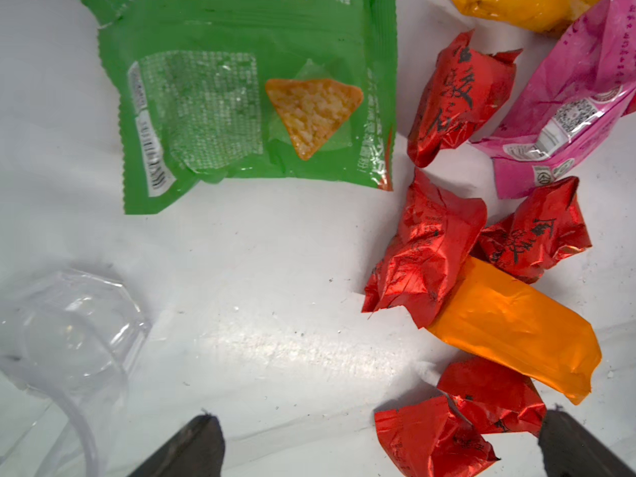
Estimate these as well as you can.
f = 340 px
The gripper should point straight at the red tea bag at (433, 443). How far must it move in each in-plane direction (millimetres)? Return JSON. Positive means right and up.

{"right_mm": 44, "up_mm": -124}

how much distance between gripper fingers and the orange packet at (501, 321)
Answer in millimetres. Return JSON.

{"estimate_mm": 143}

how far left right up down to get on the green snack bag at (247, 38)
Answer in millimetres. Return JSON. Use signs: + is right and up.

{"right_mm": -45, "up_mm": 91}

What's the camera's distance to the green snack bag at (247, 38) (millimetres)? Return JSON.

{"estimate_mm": 133}

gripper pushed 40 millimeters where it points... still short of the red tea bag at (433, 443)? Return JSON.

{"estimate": true}

